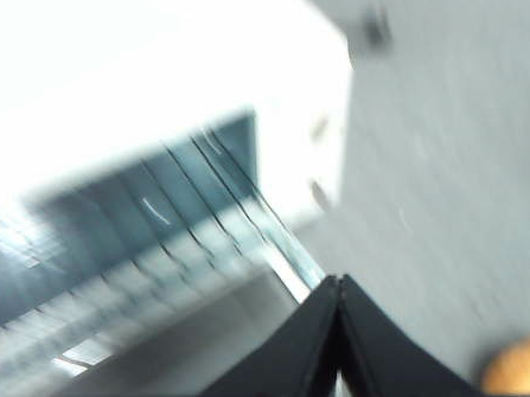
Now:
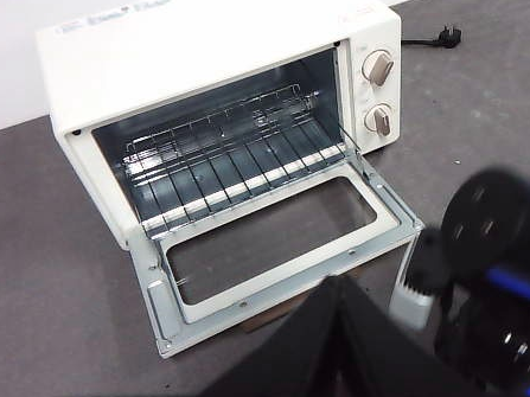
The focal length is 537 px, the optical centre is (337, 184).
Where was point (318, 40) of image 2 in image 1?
[236, 103]
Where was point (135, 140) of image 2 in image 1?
out of view
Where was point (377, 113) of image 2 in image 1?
[312, 176]
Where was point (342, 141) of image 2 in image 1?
[263, 207]
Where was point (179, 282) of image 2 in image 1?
out of view
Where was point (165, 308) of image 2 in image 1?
out of view
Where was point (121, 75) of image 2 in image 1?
out of view
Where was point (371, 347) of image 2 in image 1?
on the gripper
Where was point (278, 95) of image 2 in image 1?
hidden
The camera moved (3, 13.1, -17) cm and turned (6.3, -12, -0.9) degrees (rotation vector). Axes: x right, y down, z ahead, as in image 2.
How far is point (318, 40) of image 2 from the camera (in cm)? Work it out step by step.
In image 1: (236, 103)
Lens distortion: small
With the camera's turn undone = (236, 103) rotated by (-6.3, 12, 0.9) degrees = (351, 163)
Disparity in y = 163 − 40 = 123 px
Pixels from centre = 163 − 184 = -21 px
Depth = (focal length × move down − pixels from centre × move ahead) / disparity = (537 × 13.1 − (-21) × (-17)) / 123 = (7034.7 − 357) / 123 = 6677.7 / 123 = 54.3 cm
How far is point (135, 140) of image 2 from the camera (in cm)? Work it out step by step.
In image 1: out of view, so can't triangulate
Estimated depth ≈ 68.8 cm
